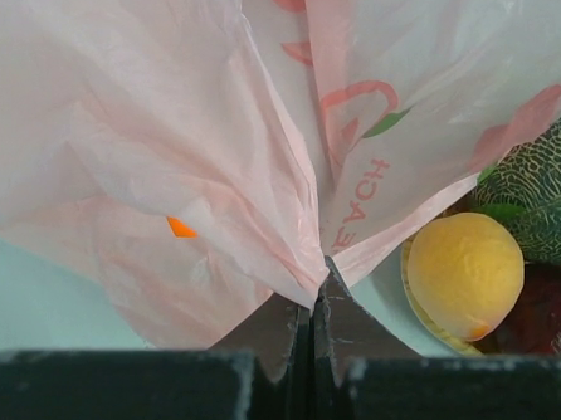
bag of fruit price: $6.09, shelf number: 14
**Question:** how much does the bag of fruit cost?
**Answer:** the bag of fruit costs $6.09.

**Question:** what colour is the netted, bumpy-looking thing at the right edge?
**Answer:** dark green with pale lines

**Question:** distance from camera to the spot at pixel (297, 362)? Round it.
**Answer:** 7 cm.

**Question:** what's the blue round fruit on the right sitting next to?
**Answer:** the round fruit is yellow, not blue

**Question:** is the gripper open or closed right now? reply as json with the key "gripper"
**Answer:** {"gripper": "closed"}

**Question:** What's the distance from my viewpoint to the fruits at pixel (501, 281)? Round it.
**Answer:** 29 cm.

